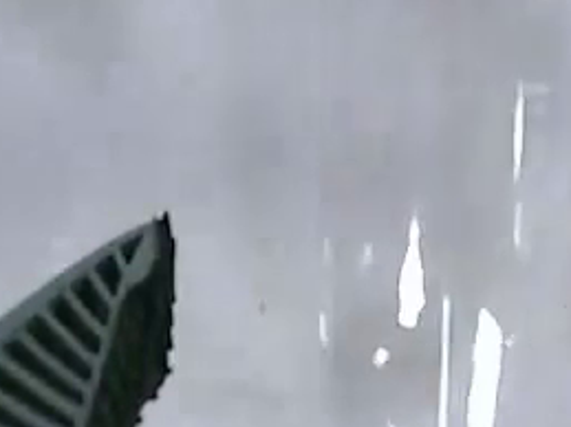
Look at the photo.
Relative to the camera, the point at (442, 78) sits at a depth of fourteen centimetres.
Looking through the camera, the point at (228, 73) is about fourteen centimetres away.
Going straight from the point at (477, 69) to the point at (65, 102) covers six centimetres.
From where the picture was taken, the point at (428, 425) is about sixteen centimetres away.
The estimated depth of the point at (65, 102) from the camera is fourteen centimetres.
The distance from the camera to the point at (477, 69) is fourteen centimetres.
